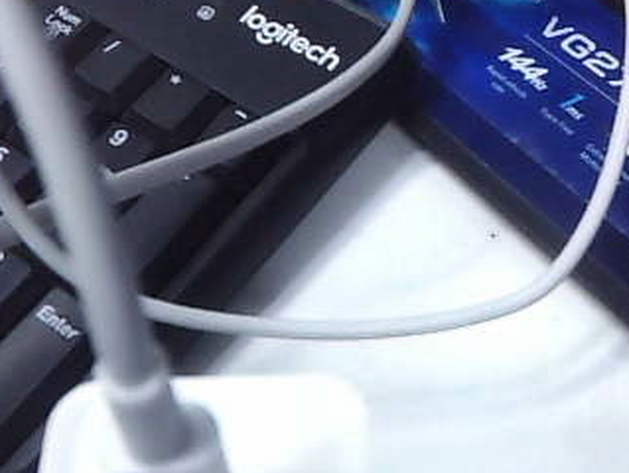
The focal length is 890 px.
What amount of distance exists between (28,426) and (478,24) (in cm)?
15.1

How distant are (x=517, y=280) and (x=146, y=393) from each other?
0.499 feet

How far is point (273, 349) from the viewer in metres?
0.202

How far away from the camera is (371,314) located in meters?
0.206

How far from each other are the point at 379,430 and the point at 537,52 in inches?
4.25

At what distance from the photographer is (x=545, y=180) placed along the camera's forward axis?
0.212m

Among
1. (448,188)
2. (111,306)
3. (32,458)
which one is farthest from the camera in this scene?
(448,188)

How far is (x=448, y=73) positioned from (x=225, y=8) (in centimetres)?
5.9

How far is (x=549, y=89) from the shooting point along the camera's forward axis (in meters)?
0.226

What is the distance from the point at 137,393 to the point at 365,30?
163 millimetres

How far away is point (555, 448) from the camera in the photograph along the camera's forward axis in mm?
186

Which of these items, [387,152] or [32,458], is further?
[387,152]

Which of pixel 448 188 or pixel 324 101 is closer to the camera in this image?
pixel 324 101

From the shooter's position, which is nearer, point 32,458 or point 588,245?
point 32,458

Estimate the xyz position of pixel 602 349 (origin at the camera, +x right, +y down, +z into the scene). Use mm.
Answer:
(63, 25, 198)

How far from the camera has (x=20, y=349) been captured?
177 mm

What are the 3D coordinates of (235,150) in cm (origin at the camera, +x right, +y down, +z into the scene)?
(-1.6, -1.8, 18.5)

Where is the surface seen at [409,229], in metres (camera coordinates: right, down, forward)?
(0.023, -0.002, 0.219)

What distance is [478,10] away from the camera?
24.2 cm

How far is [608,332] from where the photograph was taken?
201 millimetres

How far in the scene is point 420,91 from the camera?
0.228 meters

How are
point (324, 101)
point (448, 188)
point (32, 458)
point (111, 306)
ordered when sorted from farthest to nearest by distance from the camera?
1. point (448, 188)
2. point (324, 101)
3. point (32, 458)
4. point (111, 306)
